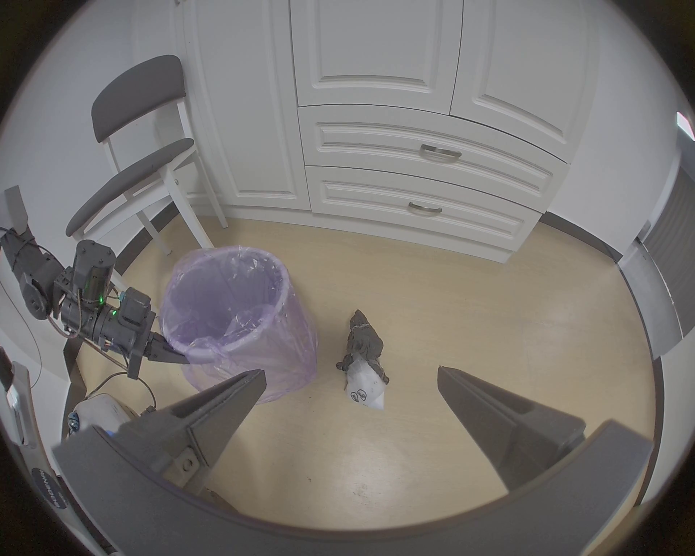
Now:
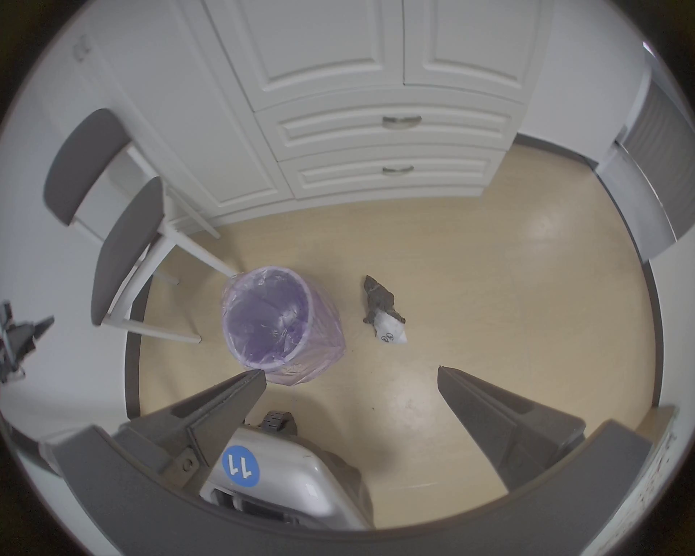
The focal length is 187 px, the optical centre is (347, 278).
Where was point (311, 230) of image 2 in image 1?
[316, 248]
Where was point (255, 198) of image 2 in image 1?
[273, 199]
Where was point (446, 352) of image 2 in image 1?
[429, 435]
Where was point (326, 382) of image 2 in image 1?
[262, 424]
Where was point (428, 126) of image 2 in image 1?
[465, 166]
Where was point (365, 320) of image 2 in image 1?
[338, 365]
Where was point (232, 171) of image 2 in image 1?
[260, 161]
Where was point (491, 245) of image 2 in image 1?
[510, 318]
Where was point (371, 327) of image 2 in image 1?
[343, 376]
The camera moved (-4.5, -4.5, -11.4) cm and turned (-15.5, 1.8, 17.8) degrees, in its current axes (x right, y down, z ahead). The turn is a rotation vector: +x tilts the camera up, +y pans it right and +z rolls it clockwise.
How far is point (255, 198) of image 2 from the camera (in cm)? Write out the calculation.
Match in image 1: (273, 199)
Lens distortion: too large to triangulate
Depth by eye ~ 69.0 cm
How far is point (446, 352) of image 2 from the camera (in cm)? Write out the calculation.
Match in image 1: (429, 435)
Lens distortion: too large to triangulate
Depth by eye ~ 51.3 cm
